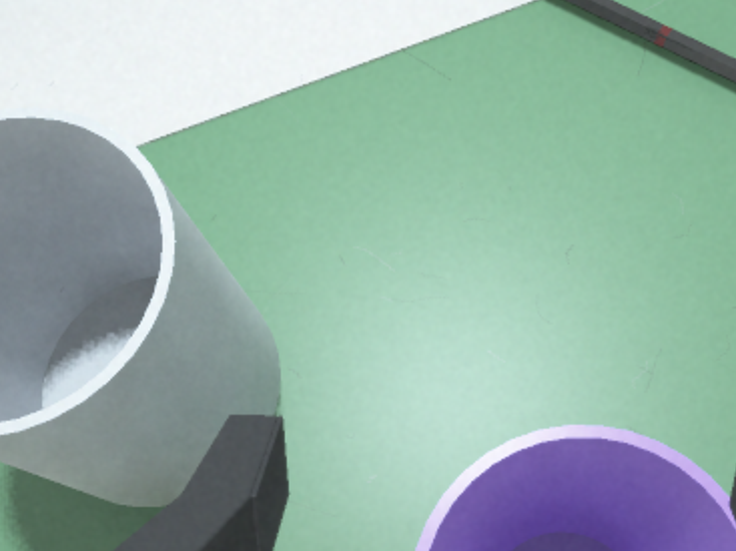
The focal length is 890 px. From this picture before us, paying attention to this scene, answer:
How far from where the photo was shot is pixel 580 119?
342 millimetres

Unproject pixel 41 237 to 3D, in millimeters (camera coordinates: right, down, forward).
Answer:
(-102, -11, 294)

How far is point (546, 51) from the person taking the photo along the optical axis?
0.356 m

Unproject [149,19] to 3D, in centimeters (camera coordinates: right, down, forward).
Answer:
(-8.8, -10.4, 38.7)

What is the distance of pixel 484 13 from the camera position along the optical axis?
0.365m

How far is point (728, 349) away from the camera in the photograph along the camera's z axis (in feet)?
0.980

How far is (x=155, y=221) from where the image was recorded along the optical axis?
289 mm

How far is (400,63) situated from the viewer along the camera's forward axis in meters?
0.363

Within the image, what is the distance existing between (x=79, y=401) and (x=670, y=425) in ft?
0.617

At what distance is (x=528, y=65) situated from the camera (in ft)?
1.164

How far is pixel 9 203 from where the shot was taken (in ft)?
0.901
